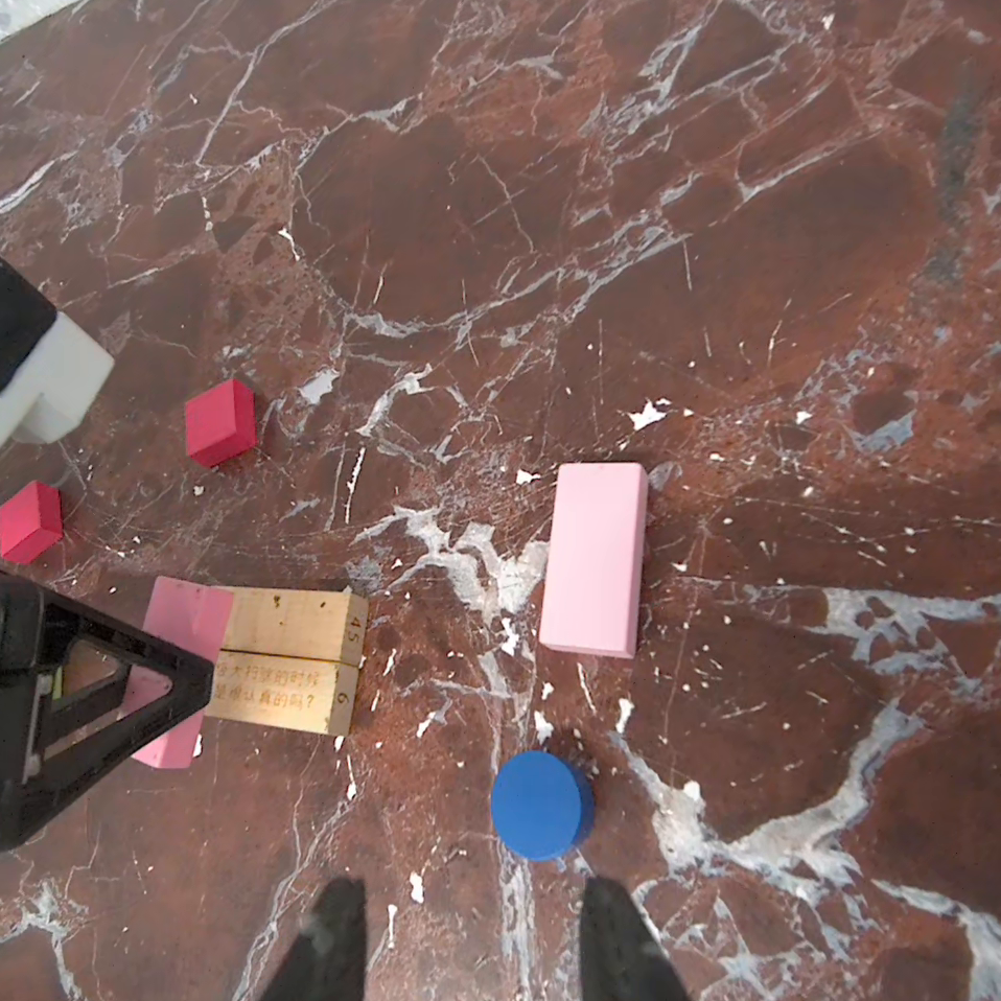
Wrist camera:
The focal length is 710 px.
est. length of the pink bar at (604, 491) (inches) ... 2.4
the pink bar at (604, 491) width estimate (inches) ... 1.2
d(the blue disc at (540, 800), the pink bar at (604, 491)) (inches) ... 3.8
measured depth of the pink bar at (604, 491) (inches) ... 9.5
